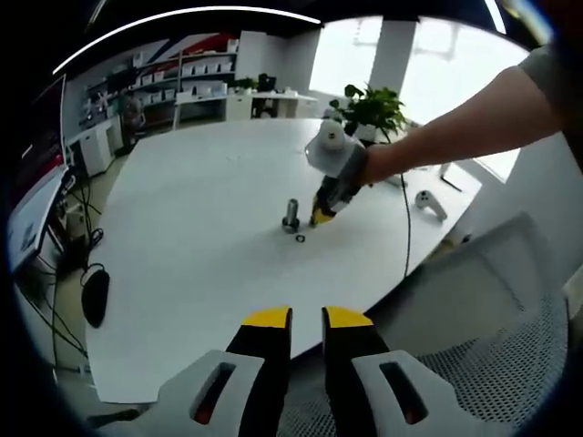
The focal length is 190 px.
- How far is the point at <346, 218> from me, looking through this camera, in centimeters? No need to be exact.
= 44
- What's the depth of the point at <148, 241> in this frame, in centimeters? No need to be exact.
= 30
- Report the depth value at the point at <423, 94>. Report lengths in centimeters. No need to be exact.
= 184
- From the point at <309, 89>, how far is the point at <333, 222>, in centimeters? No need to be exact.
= 454
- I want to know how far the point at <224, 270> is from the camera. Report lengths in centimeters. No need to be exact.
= 29
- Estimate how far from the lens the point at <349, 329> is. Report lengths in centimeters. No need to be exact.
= 8
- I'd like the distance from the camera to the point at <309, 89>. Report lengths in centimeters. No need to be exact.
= 374
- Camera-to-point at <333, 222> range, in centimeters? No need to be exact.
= 43
